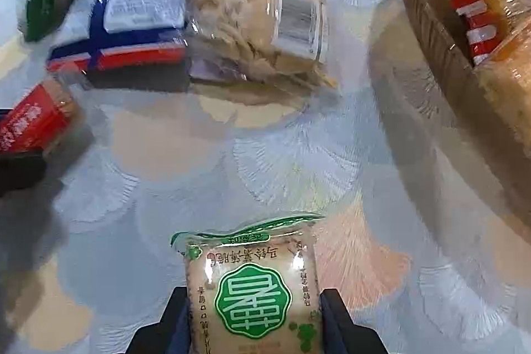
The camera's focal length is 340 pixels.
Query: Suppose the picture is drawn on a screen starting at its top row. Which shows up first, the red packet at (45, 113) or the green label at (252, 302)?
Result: the red packet
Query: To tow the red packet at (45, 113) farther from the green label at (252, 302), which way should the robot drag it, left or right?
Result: left
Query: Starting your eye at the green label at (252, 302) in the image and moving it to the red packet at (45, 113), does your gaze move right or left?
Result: left
